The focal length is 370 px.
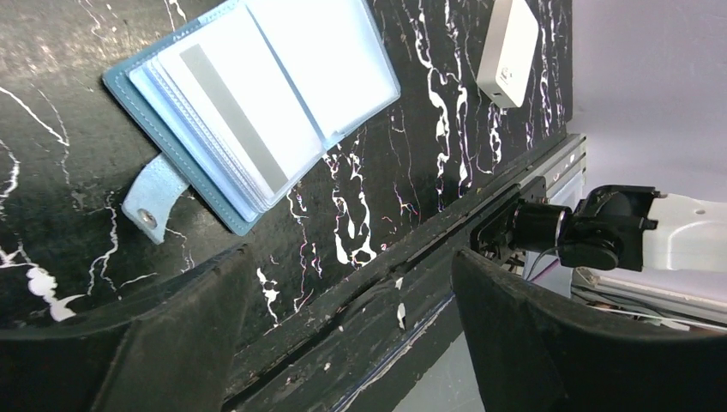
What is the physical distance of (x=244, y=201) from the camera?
20.6 centimetres

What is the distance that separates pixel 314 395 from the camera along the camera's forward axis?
0.926 feet

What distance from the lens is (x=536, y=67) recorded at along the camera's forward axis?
0.489 m

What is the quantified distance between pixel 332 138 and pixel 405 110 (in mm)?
96

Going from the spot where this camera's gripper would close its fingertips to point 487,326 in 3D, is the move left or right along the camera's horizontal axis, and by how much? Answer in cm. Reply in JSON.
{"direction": "right", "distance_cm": 4.2}

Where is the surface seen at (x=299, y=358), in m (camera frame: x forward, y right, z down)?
(0.270, -0.042, 0.109)

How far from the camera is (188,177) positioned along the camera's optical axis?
0.619 ft

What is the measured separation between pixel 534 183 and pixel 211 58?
18.19 inches

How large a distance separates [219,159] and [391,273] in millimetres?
194

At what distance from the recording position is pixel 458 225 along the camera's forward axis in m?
0.400

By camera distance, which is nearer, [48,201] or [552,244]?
[48,201]

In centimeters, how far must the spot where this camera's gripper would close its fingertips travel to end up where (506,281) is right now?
6.4

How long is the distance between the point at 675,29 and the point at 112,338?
2.329 feet

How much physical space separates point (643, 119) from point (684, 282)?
0.940 feet

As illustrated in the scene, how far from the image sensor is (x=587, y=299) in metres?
0.726

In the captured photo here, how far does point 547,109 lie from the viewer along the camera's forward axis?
0.532 m

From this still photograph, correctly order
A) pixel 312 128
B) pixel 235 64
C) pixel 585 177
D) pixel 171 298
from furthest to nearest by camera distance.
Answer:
1. pixel 585 177
2. pixel 312 128
3. pixel 235 64
4. pixel 171 298

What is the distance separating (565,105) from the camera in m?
0.583

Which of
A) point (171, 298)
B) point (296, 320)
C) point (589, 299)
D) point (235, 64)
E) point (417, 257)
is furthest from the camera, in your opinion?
point (589, 299)

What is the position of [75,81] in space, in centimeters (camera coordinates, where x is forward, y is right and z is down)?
(15.9, -12.2, -5.5)

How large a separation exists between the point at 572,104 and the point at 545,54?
0.143m

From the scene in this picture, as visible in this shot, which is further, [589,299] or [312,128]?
[589,299]

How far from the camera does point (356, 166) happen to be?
282 mm

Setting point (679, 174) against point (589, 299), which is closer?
point (679, 174)

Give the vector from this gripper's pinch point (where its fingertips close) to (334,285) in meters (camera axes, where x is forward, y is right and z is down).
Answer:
(0.131, -0.014, 0.040)

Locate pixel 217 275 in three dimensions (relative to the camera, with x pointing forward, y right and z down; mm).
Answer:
(113, -43, 20)

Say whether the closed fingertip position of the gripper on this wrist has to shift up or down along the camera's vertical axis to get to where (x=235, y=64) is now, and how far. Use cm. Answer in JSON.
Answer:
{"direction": "up", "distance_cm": 9.3}
